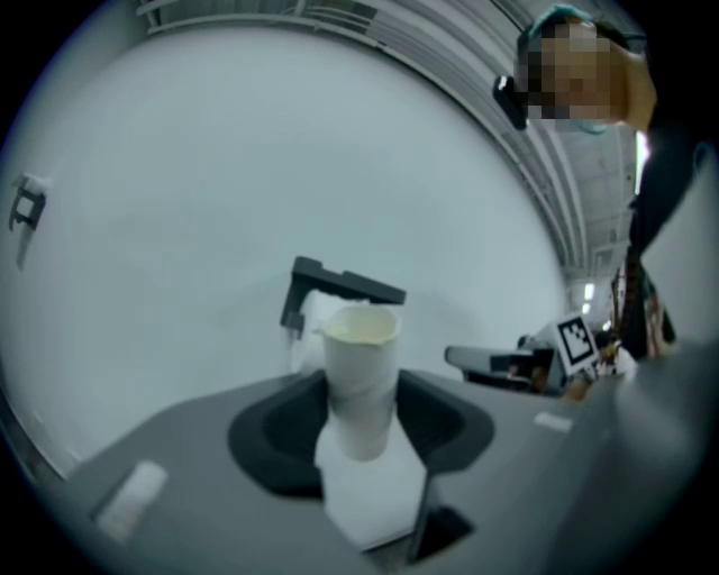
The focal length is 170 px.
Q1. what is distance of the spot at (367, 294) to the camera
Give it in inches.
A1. 9 in

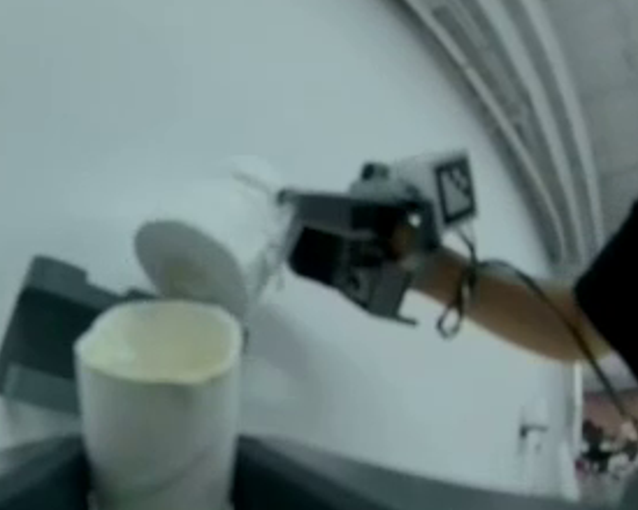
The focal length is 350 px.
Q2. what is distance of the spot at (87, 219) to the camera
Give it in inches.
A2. 11 in

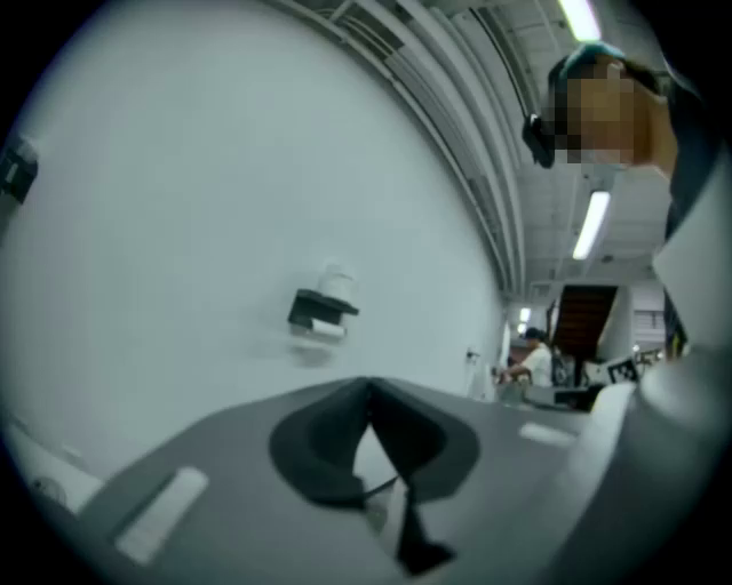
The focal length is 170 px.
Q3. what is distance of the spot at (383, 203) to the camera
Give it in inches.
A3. 29 in

